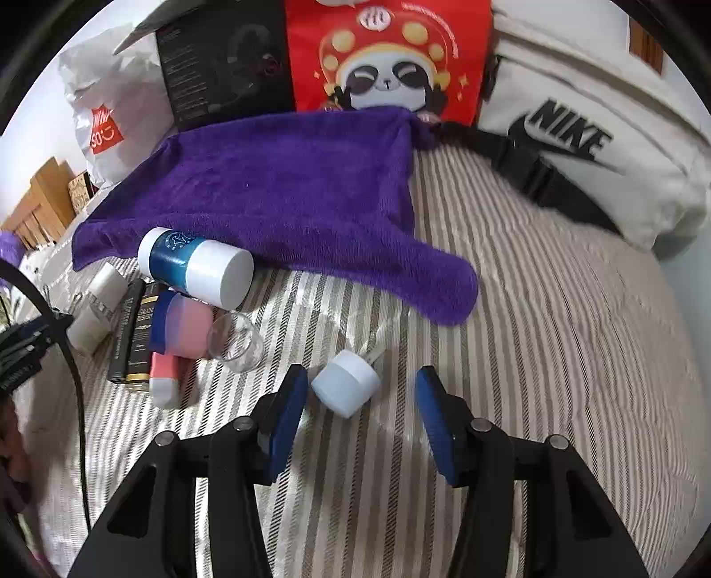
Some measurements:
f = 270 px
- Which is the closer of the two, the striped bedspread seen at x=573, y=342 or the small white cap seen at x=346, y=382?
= small white cap
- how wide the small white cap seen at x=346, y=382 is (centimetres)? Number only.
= 2.2
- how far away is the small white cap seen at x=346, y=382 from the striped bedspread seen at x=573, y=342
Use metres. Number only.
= 0.139
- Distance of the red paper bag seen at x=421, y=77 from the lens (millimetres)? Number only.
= 228
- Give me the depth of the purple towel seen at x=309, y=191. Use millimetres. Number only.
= 207
